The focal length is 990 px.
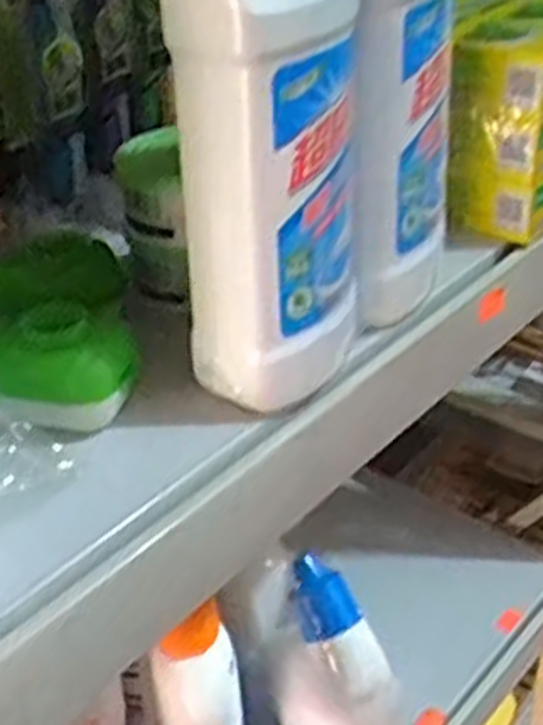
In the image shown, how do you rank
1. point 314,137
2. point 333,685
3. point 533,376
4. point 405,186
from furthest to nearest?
1. point 533,376
2. point 333,685
3. point 405,186
4. point 314,137

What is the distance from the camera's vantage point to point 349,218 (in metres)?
0.413

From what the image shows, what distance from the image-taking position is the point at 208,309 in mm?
401

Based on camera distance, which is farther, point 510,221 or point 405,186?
point 510,221

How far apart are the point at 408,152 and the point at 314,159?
0.251ft

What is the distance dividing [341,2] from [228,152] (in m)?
0.071

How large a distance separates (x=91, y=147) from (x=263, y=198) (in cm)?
27.3

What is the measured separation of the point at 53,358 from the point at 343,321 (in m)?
0.125

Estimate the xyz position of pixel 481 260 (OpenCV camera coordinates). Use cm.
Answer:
(10.9, -5.4, 53.2)

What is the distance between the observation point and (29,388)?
1.303ft

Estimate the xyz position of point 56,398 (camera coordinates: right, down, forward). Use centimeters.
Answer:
(-8.8, 1.5, 39.8)

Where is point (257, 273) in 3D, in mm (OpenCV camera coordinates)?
(-6, -34, 377)

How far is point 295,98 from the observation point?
0.348 metres

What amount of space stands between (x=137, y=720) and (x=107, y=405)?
251 mm

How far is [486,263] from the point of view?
53.4 cm

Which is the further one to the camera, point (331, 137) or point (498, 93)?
point (498, 93)

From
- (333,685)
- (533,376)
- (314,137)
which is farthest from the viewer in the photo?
(533,376)

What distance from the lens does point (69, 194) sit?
1.826ft

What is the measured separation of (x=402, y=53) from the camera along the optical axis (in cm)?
39.9

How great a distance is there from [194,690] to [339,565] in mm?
406

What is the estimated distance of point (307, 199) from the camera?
376 mm

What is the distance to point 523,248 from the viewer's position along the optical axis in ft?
1.785

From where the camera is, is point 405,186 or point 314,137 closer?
point 314,137
